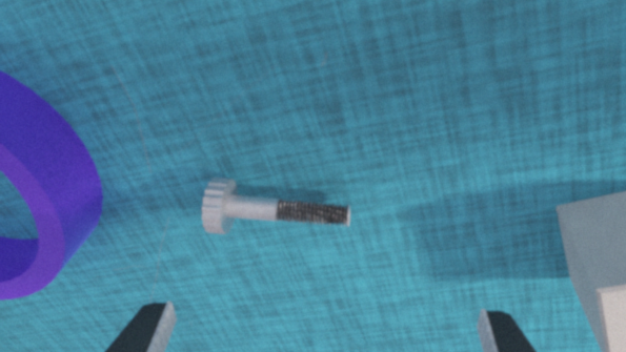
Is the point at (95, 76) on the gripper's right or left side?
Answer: left
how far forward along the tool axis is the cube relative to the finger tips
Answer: approx. 1.5 centimeters
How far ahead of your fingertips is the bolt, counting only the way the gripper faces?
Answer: approx. 4.3 centimeters
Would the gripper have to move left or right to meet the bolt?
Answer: left
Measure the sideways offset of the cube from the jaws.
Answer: right 8.2 centimeters
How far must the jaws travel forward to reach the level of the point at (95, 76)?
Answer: approx. 6.0 centimeters
